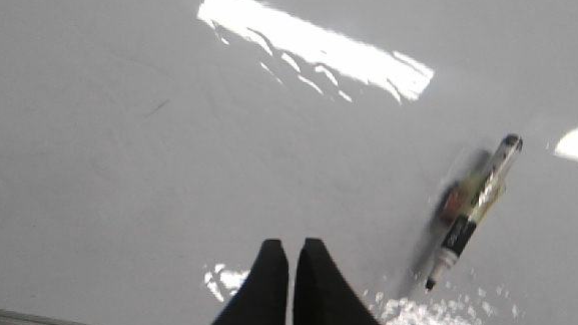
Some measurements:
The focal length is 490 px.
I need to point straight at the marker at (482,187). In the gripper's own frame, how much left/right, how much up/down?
Shift 13.3 cm right and 8.2 cm down.
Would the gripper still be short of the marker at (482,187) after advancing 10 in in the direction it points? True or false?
False
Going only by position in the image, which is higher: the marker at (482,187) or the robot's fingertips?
The marker at (482,187) is higher in the image.
